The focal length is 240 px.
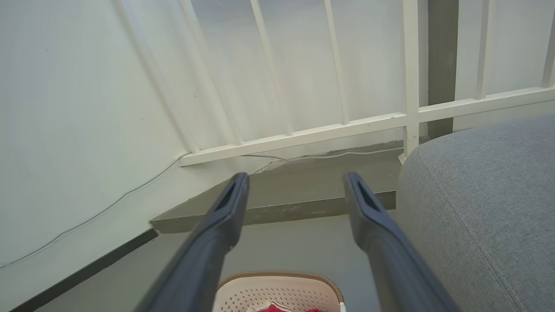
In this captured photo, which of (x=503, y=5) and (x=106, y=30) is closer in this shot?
(x=503, y=5)

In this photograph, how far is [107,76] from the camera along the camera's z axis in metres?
0.764

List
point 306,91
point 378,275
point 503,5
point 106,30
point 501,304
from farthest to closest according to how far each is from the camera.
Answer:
point 306,91
point 106,30
point 503,5
point 501,304
point 378,275

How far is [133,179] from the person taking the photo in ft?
2.835

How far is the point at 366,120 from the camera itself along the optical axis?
752mm

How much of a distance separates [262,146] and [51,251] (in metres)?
0.775

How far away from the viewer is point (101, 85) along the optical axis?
75.8 cm

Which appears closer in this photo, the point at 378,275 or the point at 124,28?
the point at 378,275

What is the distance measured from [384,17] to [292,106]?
457mm

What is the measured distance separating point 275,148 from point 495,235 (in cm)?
65.8

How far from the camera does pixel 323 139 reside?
0.780 meters

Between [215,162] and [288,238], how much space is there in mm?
470

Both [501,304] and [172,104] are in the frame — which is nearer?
[501,304]

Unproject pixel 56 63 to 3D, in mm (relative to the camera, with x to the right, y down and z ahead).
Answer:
(-639, -269, 689)

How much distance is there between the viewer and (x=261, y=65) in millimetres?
953

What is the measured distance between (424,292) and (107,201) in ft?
3.297

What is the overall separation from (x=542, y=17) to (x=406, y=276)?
91.7 cm

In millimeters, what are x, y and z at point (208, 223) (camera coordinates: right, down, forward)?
(-23, 23, 80)

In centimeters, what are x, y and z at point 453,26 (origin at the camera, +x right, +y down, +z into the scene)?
(56.3, -41.5, 72.4)

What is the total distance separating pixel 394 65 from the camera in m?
0.861

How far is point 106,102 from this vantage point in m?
0.774

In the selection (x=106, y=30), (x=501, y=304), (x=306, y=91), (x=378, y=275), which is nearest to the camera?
(x=378, y=275)

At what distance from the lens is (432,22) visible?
0.770 meters
